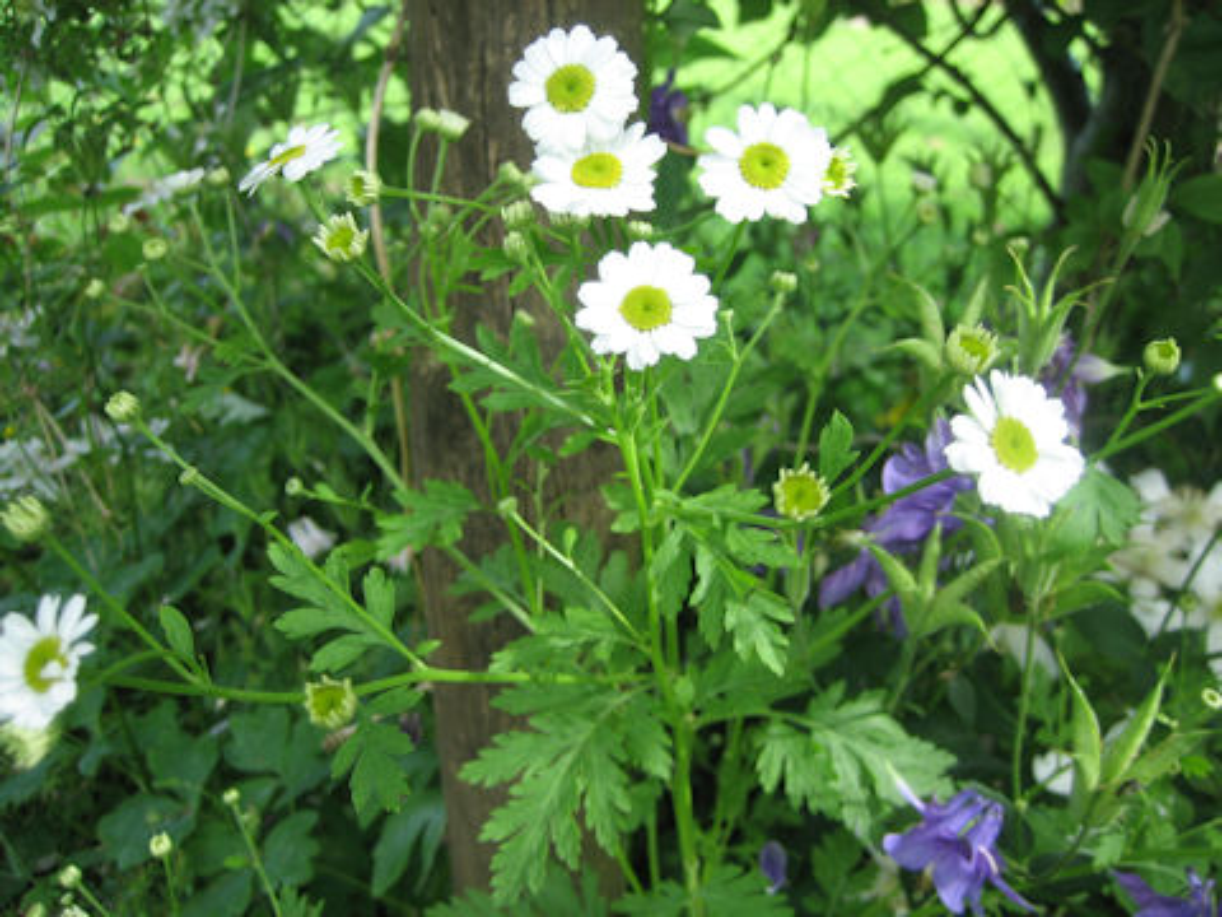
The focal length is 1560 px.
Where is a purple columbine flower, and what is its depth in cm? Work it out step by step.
Position in the image: (902, 520)
Edges: (828, 607), (948, 424)
Size in the image = sqrt((948 - 828)^2 + (607 - 424)^2) = 219 px
Physical size ≈ 4.2 cm
Distance = focal length * physical size / size in the image = 1560 * 4.2 / 219 = 29.9 cm
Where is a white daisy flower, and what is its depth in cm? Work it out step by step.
Position in the image: (647, 304)
Edges: (579, 309), (716, 301)
Size in the image = sqrt((716 - 579)^2 + (309 - 301)^2) = 137 px
Physical size ≈ 2.0 cm
Distance = focal length * physical size / size in the image = 1560 * 2.0 / 137 = 22.8 cm
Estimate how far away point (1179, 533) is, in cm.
33.6
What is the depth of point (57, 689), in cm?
22.8
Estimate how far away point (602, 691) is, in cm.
27.8
